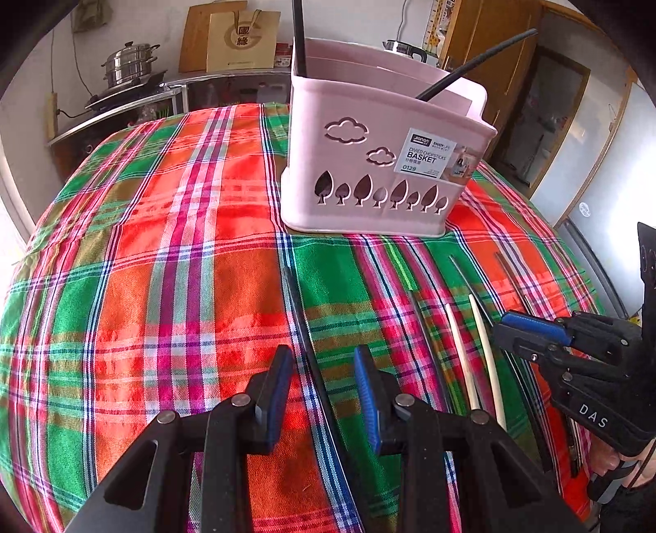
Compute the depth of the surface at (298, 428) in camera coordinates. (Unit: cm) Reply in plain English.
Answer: 10.6 cm, roughly.
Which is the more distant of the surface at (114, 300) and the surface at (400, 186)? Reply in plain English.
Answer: The surface at (400, 186).
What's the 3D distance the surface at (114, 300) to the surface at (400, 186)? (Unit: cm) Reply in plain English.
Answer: Around 21.3 cm, point to point.
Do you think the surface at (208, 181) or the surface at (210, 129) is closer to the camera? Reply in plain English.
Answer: The surface at (208, 181) is the nearer one.
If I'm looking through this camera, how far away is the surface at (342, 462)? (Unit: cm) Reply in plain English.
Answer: Close to 9.8 cm.
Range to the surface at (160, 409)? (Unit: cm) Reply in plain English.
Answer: 9.6 cm from the camera.
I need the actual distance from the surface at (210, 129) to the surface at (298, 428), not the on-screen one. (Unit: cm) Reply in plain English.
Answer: Looks like 37.9 cm.
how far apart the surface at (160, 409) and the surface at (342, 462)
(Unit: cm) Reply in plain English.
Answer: approx 9.4 cm
